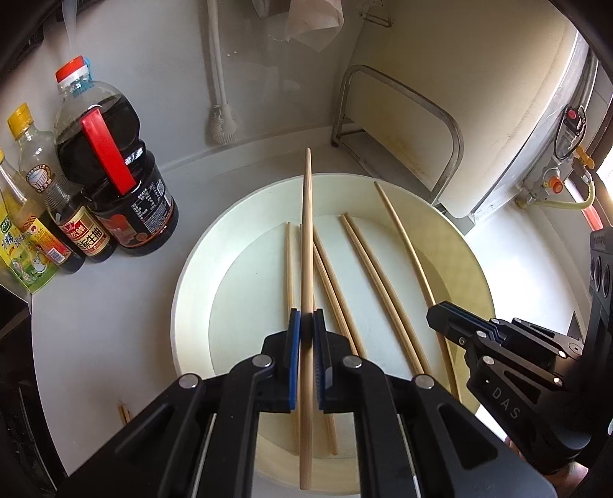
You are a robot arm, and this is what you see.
From where the picture was taken, the point at <321, 186> is about 24 centimetres away.
The camera depth at the point at <126, 228> is 21 centimetres.
Measured from the camera, the farther of the point at <279, 401> and the point at <330, 194> is the point at <330, 194>.
From the lens, the point at <423, 232> is about 25 centimetres away.
Measured in 3D, the distance from the point at <126, 228> to the point at <219, 397> is 24 centimetres.
